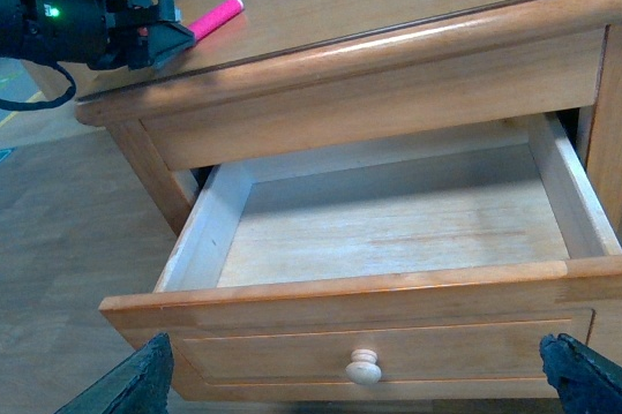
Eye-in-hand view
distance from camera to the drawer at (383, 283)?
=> 28.0 centimeters.
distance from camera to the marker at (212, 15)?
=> 44.6 centimeters.
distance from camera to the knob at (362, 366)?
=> 32.2 centimeters.
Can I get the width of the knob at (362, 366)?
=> 2.3 centimeters.
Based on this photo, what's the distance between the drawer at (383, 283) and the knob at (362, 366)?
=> 7.5 centimeters.
